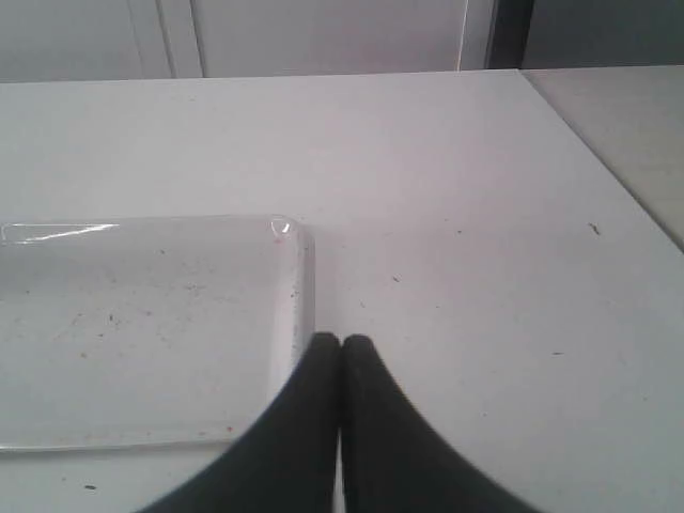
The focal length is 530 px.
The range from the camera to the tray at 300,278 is 37 cm.
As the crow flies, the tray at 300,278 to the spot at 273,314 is 4 cm.
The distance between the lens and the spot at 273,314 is 35 cm.
